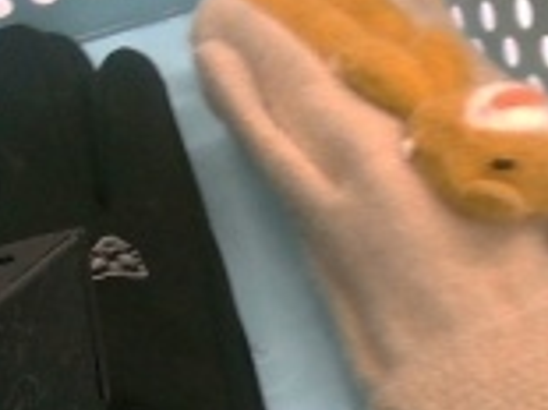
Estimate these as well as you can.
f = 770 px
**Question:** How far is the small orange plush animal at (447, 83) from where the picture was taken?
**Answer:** about 200mm

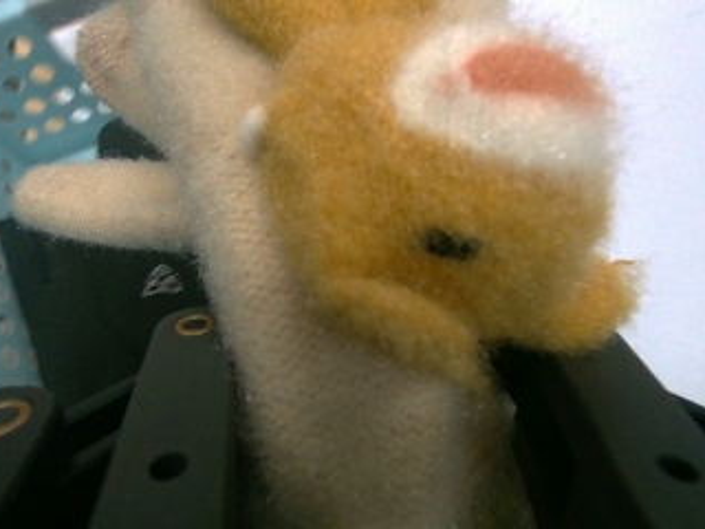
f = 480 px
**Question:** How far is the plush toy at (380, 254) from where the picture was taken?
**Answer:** about 61mm

